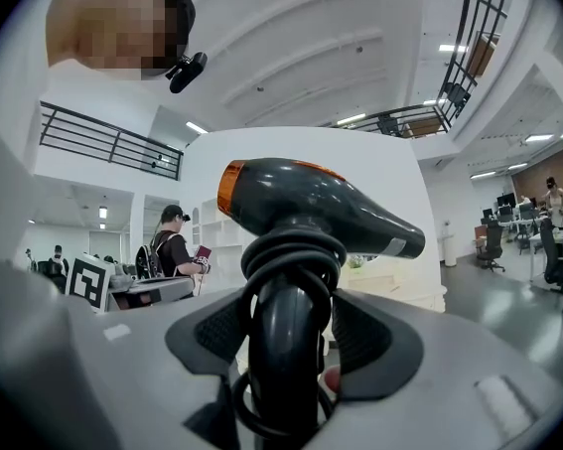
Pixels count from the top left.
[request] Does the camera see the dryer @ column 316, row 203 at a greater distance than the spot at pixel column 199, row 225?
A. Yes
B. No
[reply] B
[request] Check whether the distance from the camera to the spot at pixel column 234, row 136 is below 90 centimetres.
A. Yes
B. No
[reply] B
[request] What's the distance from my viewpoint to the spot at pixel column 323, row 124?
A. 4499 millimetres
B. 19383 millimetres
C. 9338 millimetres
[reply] A
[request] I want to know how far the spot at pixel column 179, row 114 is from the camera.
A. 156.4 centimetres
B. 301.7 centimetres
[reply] B
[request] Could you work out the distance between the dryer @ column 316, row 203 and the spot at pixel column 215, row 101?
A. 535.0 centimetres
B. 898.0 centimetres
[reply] A
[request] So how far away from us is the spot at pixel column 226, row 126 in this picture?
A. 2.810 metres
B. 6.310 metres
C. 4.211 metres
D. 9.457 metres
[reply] C
